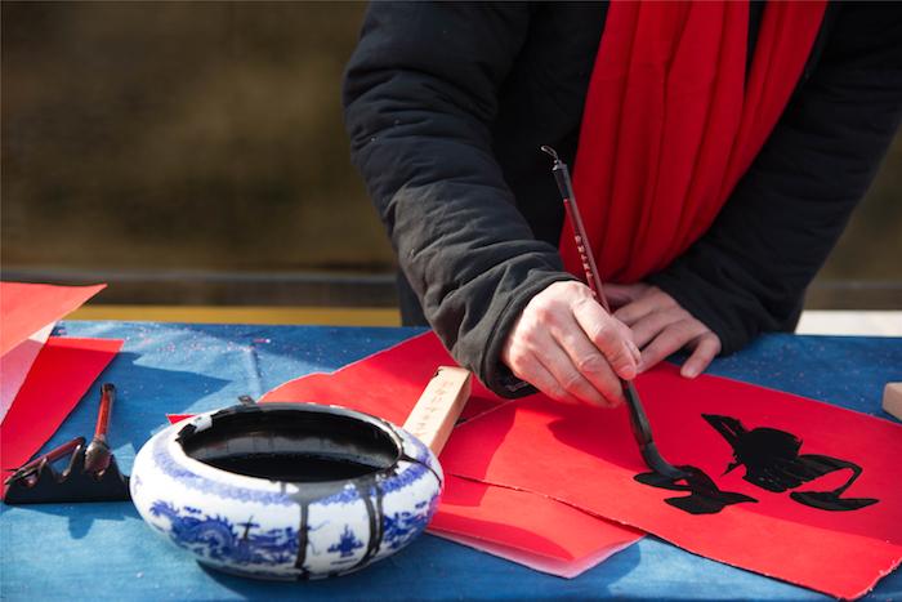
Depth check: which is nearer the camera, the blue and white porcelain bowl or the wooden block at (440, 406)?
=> the blue and white porcelain bowl
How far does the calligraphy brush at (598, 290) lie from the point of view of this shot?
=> ~4.5 ft
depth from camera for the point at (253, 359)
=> ~5.0 ft
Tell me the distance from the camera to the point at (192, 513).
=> ~3.4 ft
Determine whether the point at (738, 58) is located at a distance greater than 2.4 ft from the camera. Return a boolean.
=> true
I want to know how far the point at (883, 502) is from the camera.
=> ~4.1 ft
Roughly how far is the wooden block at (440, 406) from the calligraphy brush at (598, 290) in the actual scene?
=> ~0.5 ft
